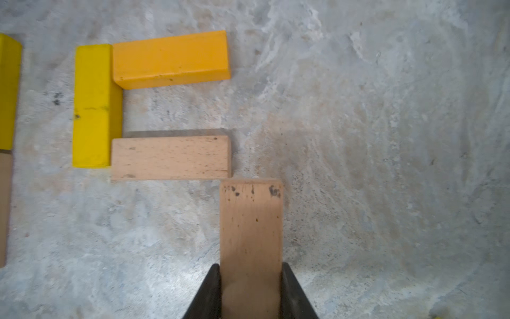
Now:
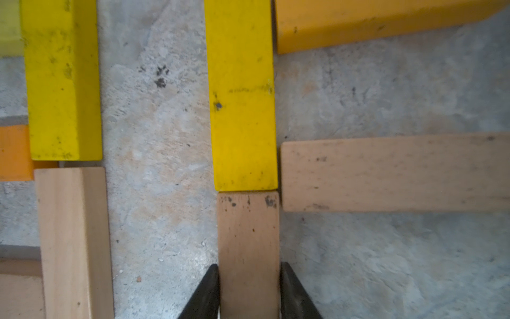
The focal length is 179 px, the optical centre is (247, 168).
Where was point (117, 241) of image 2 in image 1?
[14, 206]
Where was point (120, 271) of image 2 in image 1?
[14, 229]
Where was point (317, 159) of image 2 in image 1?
[130, 148]
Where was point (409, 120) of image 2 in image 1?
[197, 130]
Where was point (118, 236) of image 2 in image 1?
[16, 203]
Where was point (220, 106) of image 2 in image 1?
[78, 117]
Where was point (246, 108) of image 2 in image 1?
[92, 118]
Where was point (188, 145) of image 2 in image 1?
[70, 141]
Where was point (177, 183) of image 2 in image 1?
[60, 166]
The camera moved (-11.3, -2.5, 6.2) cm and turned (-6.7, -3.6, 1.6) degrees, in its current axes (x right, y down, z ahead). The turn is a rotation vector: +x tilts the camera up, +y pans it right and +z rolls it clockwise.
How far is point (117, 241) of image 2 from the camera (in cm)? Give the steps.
In image 1: (14, 206)
Lens distortion: small, but non-square pixels can throw off triangulation
Estimated depth ~ 11.0 cm
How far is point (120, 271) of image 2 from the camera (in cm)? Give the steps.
In image 1: (14, 229)
Lens distortion: small, but non-square pixels can throw off triangulation
Estimated depth ~ 11.1 cm
